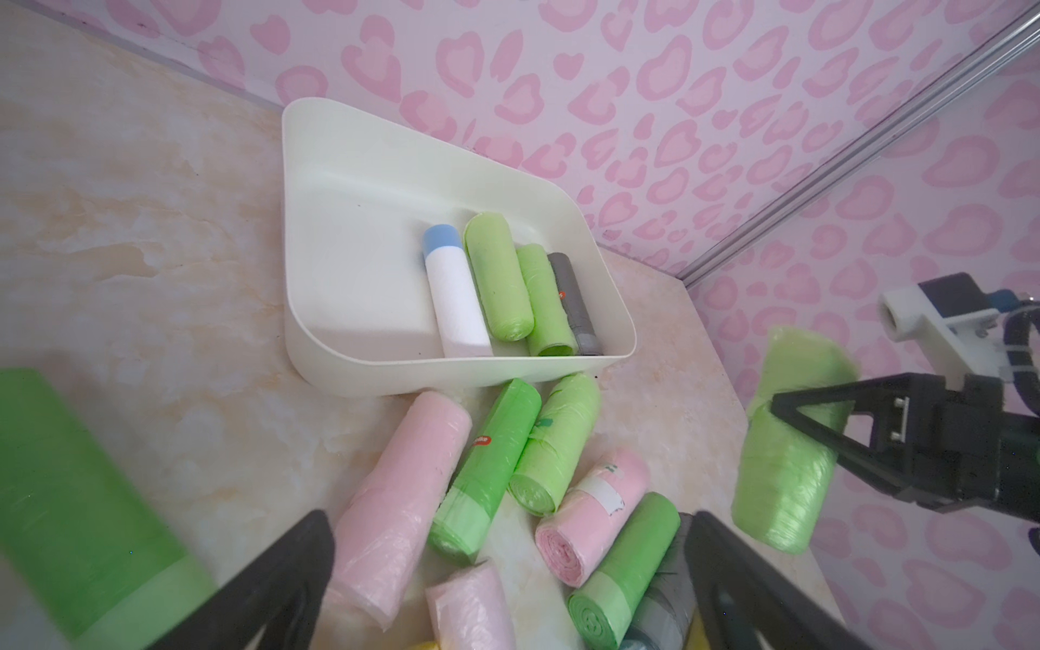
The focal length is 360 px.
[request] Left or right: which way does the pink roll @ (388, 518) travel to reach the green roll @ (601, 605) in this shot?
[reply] right
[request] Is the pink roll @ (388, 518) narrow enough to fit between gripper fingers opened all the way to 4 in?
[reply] yes
